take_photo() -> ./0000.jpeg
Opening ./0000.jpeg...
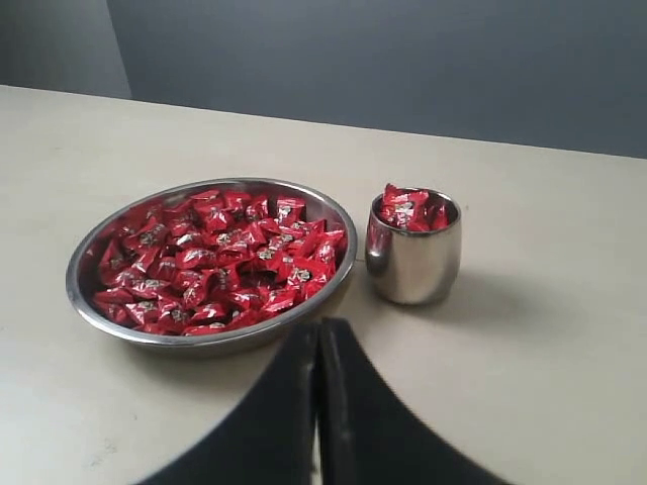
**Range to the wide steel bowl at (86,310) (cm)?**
34.8

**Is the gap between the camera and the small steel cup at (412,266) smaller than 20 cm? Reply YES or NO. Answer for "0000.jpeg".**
NO

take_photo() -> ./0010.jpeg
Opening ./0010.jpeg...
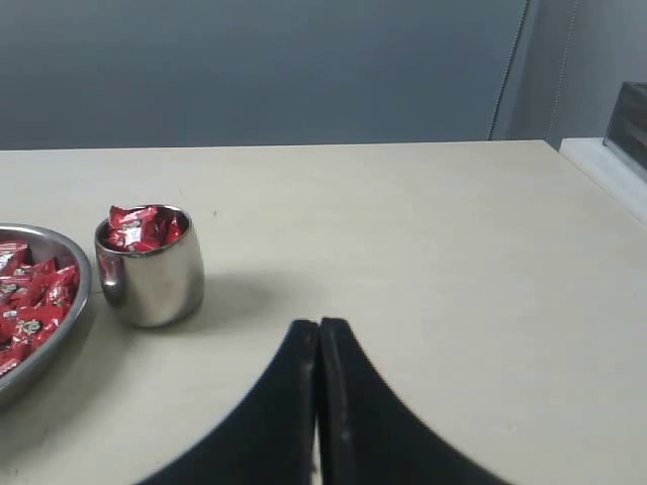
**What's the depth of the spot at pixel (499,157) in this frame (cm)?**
64.9

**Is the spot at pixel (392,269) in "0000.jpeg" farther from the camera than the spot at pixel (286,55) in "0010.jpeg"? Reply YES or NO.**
NO

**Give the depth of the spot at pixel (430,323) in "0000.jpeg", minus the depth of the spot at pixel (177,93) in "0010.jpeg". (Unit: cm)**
-52.5

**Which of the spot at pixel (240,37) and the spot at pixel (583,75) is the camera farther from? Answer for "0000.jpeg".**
spot at pixel (240,37)

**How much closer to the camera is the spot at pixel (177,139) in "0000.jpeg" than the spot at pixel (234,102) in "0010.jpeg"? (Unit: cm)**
22.0

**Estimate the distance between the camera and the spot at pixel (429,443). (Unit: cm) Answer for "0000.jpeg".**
6.9

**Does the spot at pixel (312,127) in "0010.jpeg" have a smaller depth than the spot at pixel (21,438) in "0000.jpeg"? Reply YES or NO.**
NO

